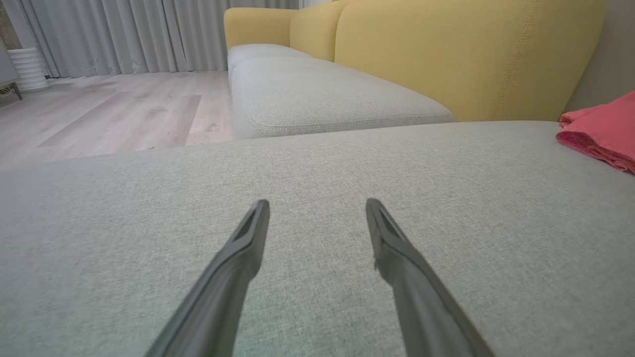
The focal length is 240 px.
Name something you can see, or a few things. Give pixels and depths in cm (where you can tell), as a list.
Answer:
- yellow backrest (447, 50): 67.5 cm
- garment (600, 131)

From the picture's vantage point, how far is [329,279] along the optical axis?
0.446ft

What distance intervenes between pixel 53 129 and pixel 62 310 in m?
1.86

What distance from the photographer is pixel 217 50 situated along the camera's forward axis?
3.00 m

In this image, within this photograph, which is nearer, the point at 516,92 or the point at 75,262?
the point at 75,262

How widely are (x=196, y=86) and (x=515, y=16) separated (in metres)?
2.46

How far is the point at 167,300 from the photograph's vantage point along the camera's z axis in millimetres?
124

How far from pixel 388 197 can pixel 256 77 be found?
2.516 feet

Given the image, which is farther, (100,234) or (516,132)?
(516,132)

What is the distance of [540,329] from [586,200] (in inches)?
6.68

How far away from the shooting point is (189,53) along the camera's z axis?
9.595 ft

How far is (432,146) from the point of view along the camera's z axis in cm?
29.3

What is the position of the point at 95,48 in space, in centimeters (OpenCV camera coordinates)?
(-252.1, -160.2, 259.5)

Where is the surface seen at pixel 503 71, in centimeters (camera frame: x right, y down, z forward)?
(44.1, -28.1, 55.4)

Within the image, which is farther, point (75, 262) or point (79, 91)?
point (79, 91)

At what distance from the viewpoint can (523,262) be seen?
0.489ft

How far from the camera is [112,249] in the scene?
0.15 m

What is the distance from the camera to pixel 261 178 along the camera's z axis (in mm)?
223
